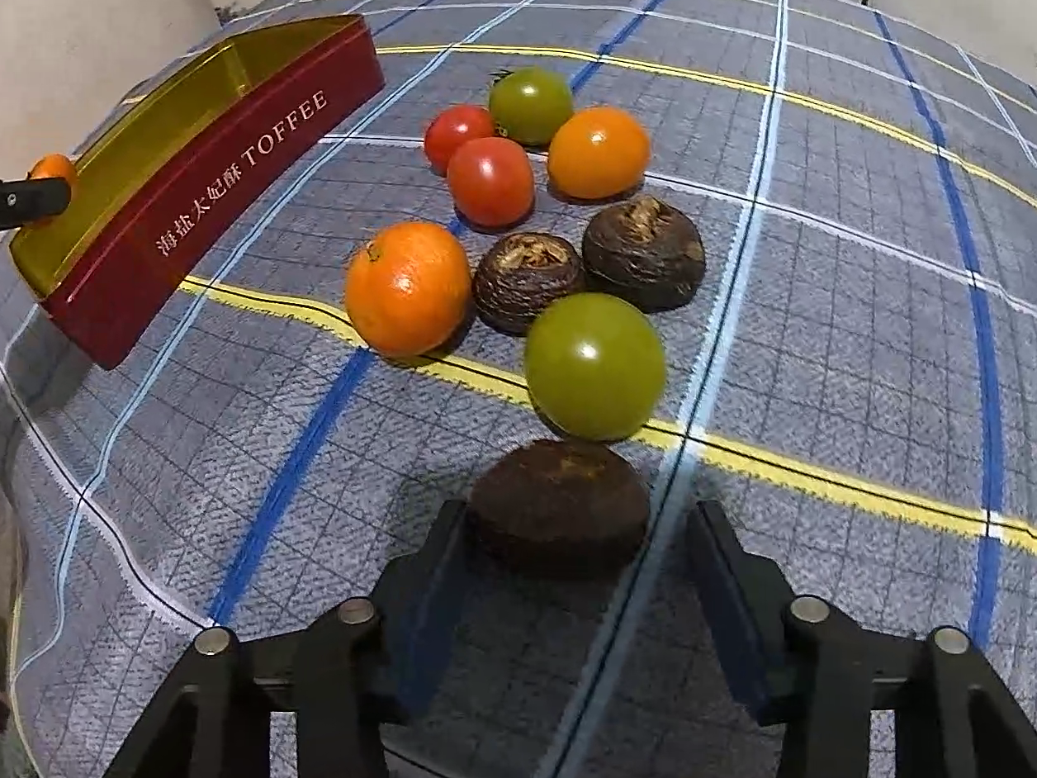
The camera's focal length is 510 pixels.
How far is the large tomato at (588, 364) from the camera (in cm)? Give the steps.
Physical span ~ 3.5 cm
Opposite edges: (525, 344), (664, 390)
Span in pixels = sqrt((664 - 525)**2 + (390 - 344)**2) = 146 px
Distance = focal length * physical span / span in pixels = 510 * 3.5 / 146 = 12.2 cm
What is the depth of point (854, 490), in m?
0.13
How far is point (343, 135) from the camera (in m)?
0.23
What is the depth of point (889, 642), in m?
0.06
